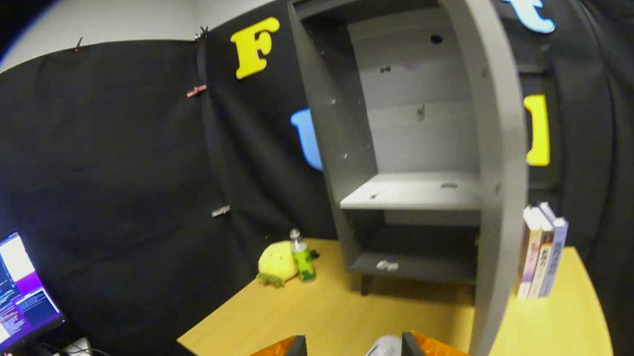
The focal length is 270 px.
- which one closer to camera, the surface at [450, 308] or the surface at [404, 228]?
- The surface at [450, 308].
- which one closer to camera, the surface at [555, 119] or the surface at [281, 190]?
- The surface at [555, 119].
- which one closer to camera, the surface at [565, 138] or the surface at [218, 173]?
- The surface at [565, 138].
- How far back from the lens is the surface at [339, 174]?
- About 65.7 cm.
